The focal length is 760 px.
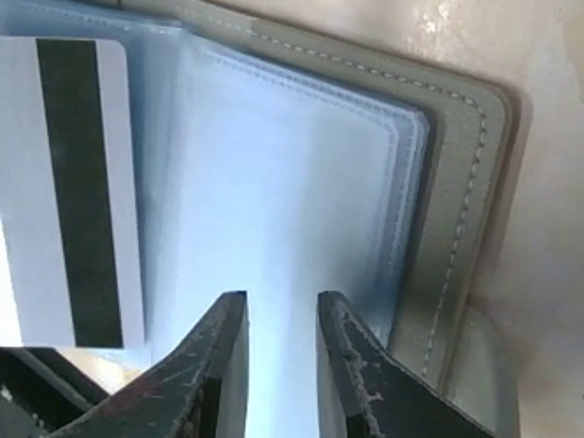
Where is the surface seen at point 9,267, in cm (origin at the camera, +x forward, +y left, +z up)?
(19.1, 7.1, -1.2)

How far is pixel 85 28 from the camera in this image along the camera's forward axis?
6.92 inches

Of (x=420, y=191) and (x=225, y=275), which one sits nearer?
(x=420, y=191)

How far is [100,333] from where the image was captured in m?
0.200

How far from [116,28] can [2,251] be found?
6.3 centimetres

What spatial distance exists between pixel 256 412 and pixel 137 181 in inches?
2.41

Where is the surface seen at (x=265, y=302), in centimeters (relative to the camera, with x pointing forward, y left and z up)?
(16.7, 0.6, -1.8)

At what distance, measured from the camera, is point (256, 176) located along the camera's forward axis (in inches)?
6.26

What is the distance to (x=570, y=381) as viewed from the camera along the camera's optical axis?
133 mm

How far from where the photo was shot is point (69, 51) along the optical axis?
0.536 feet

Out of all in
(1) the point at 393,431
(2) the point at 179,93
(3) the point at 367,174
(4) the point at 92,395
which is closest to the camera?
(1) the point at 393,431

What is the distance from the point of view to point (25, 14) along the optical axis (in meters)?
0.182

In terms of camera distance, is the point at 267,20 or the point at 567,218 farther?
the point at 267,20

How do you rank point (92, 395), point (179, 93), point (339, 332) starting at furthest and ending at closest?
point (92, 395) > point (179, 93) > point (339, 332)

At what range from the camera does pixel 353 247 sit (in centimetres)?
14.8

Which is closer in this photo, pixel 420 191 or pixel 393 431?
pixel 393 431

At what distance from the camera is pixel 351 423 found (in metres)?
0.085

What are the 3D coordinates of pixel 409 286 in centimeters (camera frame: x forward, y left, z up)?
(14.3, -2.2, -1.3)

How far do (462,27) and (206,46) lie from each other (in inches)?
2.20

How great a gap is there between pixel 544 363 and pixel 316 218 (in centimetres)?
5.1

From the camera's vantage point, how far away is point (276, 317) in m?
0.166

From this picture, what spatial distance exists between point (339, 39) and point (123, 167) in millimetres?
62

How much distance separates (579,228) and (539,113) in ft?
0.067
